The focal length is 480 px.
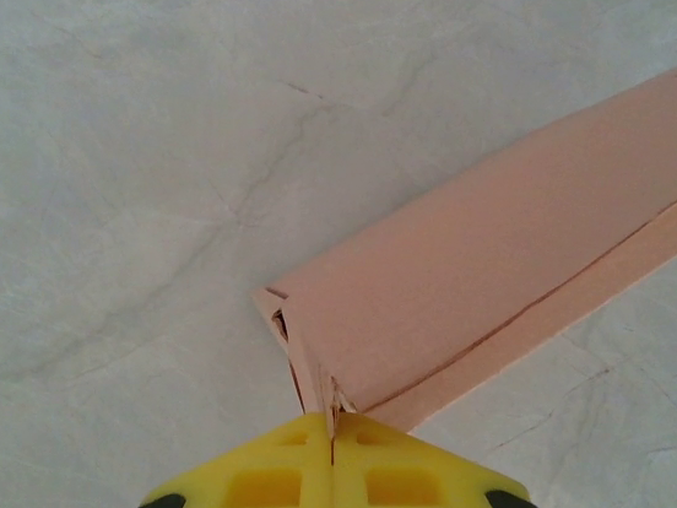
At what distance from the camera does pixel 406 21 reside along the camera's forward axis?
235mm

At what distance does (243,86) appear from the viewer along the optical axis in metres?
0.222

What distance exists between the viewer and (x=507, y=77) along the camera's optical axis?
0.240 m

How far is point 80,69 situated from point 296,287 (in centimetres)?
13.8

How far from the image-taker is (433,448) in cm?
7.6

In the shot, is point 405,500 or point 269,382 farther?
point 269,382

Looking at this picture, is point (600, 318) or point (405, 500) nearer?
point (405, 500)

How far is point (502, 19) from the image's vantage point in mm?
242

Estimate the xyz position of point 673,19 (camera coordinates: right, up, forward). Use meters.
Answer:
(0.176, 0.124, 0.255)

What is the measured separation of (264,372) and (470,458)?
0.341ft

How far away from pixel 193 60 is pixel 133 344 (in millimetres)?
131

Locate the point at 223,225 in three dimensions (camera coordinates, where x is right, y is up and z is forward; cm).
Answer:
(-5.2, 1.3, 21.6)

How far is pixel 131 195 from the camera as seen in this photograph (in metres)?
0.212

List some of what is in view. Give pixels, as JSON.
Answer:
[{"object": "paper box", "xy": [483, 281]}]

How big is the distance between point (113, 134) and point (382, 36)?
0.134m

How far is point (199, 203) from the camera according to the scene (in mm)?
216

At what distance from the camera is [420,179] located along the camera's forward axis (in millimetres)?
230

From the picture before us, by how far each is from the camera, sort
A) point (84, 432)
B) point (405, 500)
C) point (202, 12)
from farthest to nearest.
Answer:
1. point (202, 12)
2. point (84, 432)
3. point (405, 500)
